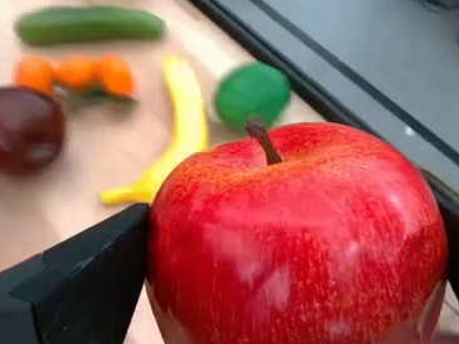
Working up from the photo's lower edge, would the dark red apple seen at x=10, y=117 be met sooner than the cucumber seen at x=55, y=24? Answer in JSON. -> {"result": "yes"}
Someone directly in front of the camera, looking back at it, wants to face the dark red apple. Should they turn left or right? Answer in JSON. -> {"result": "right"}
Viewed in portrait after a clockwise quarter-turn, does the dark red apple lie toward the bottom or top? Answer in JSON. -> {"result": "top"}
